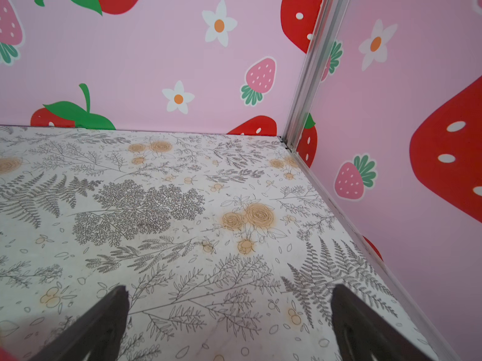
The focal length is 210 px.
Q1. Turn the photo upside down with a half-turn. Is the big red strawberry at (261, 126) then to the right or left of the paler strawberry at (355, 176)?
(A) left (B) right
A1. B

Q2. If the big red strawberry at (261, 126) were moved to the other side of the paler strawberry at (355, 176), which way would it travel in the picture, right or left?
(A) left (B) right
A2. B

